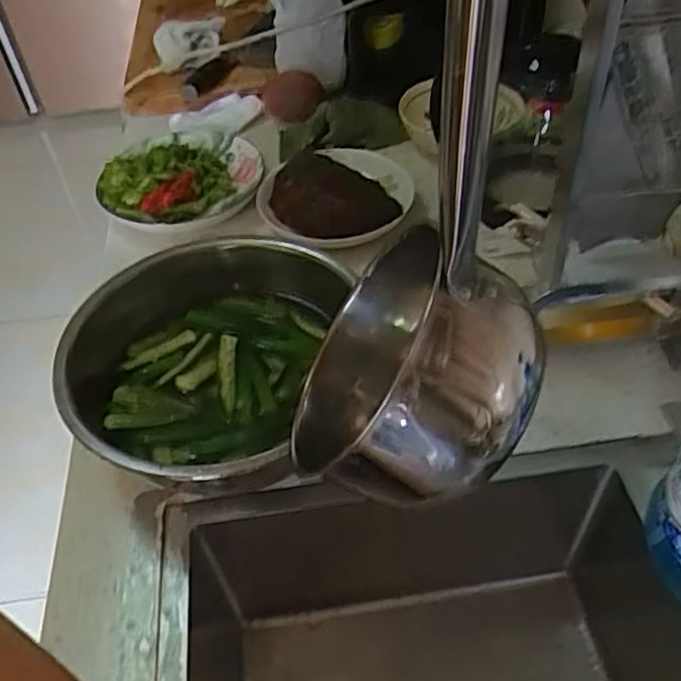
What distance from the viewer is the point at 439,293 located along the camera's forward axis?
32.5 cm

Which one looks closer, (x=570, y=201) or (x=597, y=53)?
(x=597, y=53)

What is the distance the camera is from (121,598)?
51.6cm

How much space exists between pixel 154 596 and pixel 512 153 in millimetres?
567

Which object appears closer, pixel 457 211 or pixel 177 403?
pixel 457 211

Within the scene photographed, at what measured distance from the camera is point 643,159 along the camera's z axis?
51.3cm

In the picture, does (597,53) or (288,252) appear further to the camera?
(288,252)

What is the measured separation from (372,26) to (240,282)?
0.390 m

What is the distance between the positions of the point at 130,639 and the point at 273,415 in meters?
0.194

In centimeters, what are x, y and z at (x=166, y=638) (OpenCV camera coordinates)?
(-12.4, 21.3, 49.2)

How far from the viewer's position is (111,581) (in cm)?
52.8

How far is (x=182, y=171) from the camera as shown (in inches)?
31.80

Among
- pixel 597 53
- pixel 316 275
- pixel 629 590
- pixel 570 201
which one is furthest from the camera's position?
pixel 629 590

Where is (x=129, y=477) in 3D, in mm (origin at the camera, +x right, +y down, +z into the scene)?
(-177, 114, 578)

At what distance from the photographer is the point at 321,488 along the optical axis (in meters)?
0.563

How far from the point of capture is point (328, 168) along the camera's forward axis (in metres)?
0.771

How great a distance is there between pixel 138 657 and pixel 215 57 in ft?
2.437

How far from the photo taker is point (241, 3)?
1.061m

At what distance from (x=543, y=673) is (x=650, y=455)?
24.9 centimetres

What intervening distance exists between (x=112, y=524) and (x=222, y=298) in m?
0.233

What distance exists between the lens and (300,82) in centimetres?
88.5

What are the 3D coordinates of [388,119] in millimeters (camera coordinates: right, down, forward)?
(59, -270, 843)

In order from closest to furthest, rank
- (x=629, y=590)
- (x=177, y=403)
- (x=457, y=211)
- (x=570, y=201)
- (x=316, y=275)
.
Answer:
(x=457, y=211), (x=570, y=201), (x=177, y=403), (x=316, y=275), (x=629, y=590)
